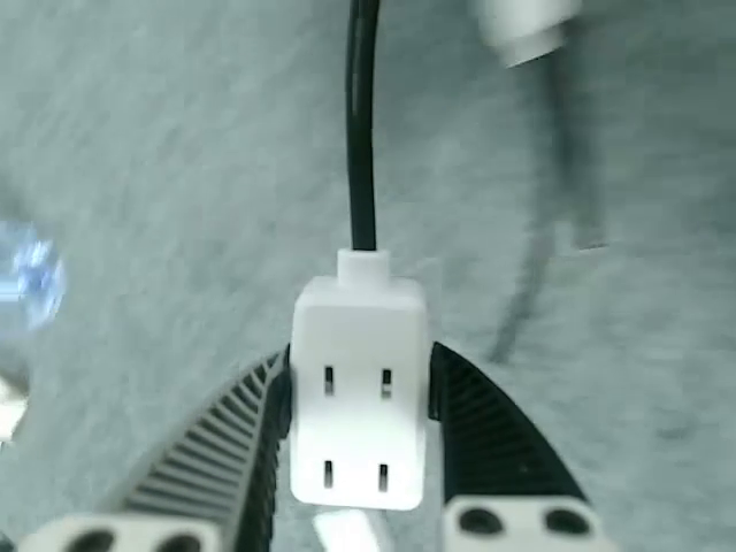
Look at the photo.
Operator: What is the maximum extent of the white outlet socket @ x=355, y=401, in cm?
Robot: 5.9 cm.
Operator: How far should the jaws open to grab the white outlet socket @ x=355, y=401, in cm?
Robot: 3.0 cm.
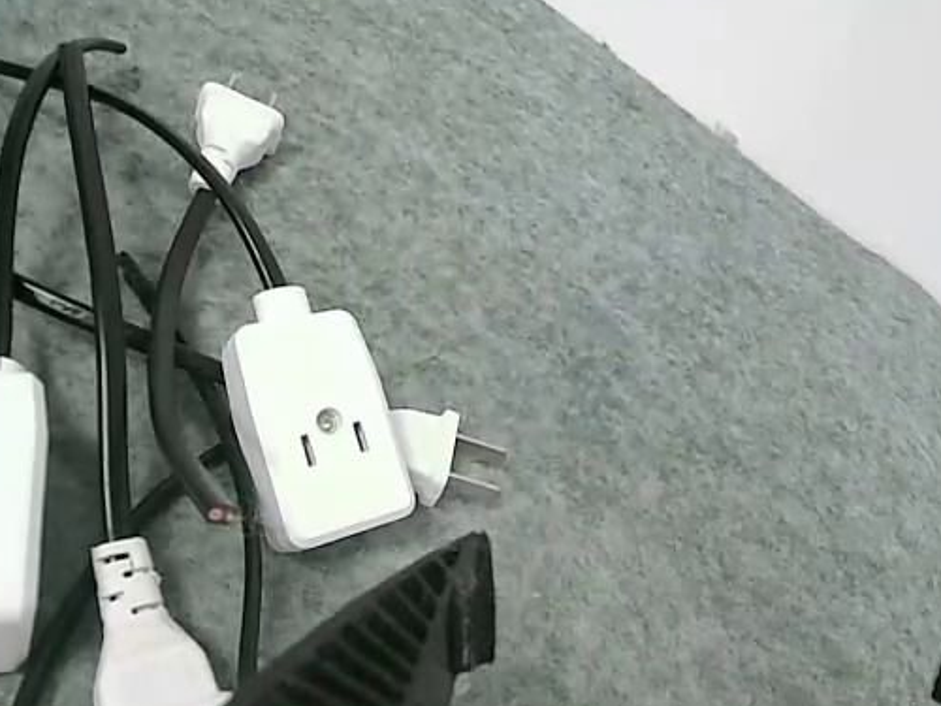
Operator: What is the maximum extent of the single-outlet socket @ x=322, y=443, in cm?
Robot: 6.1 cm.
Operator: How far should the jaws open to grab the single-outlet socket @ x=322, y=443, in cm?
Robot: 3.4 cm.
